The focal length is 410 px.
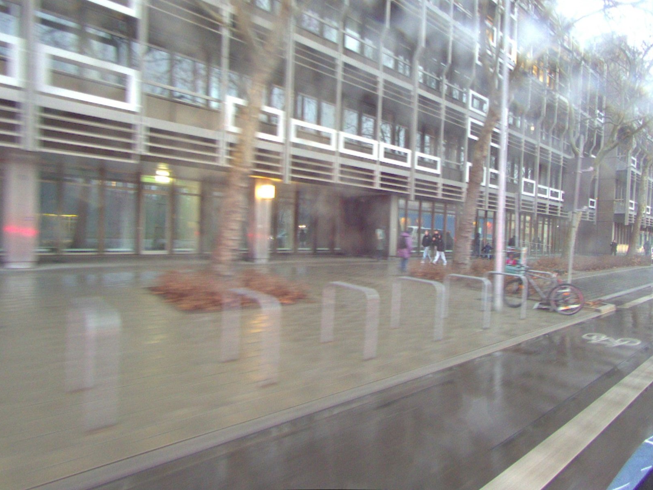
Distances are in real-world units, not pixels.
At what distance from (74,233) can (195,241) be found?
5.64 meters

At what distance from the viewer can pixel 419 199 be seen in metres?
23.0

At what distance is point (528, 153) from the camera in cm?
3036

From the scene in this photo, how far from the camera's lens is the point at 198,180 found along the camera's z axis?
17149 millimetres

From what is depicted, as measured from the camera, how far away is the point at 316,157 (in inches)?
612

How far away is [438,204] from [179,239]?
1484cm

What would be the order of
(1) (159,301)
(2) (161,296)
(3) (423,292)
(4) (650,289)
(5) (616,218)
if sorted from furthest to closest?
(5) (616,218)
(4) (650,289)
(3) (423,292)
(2) (161,296)
(1) (159,301)

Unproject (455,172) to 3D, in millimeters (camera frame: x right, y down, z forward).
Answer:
(7664, -4122, 23952)

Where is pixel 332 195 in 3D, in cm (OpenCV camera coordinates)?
(31, -257, 2202)

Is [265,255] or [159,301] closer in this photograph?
[159,301]

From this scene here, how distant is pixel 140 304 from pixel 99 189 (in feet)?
29.9

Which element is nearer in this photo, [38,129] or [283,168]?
[38,129]

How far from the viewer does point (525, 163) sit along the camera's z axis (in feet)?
91.3

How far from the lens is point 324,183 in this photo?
56.6 ft

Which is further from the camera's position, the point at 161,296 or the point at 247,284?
the point at 247,284

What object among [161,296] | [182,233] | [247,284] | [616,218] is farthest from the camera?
[616,218]

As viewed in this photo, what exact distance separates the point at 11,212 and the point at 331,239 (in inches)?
555

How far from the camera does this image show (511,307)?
9.13m

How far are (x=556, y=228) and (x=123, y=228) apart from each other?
3408cm

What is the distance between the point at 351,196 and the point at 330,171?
6.43 m

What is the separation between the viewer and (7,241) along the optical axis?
35.0 feet

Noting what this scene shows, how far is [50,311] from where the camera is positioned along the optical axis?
6.57m

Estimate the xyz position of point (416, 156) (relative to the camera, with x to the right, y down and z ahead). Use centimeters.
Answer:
(444, -415, 1973)
